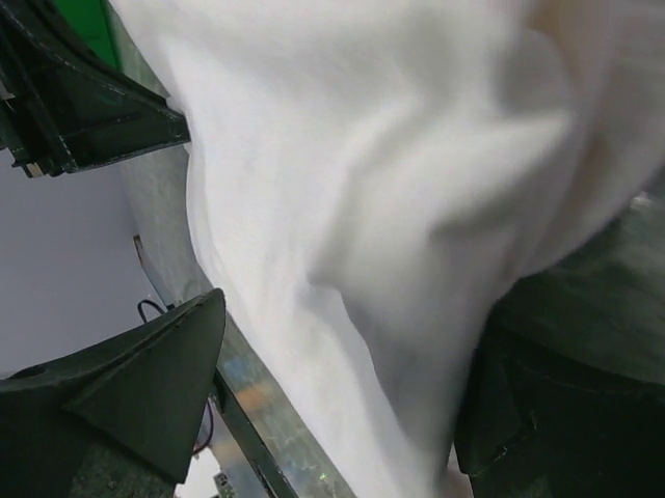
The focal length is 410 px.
the surface at (27,18) further from lens than the surface at (289,100)
Answer:
Yes
the surface at (81,282) further from lens than the surface at (633,196)
Answer:
Yes
the surface at (45,299) further from lens than the surface at (449,333)
Answer:
Yes
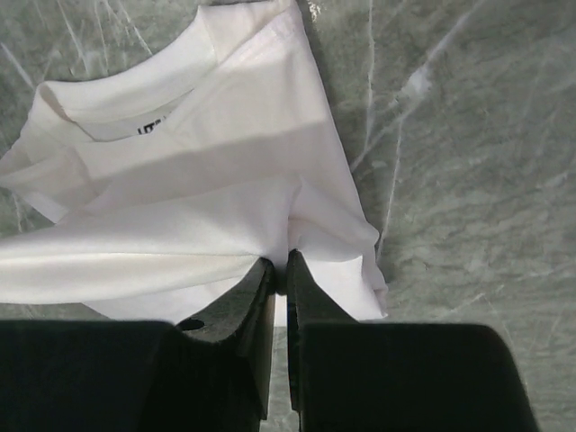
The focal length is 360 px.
the surface at (63,239) further from lens than the surface at (45,274)
Answer:
No
the surface at (493,148) further from lens than the surface at (54,111)
Answer:
No
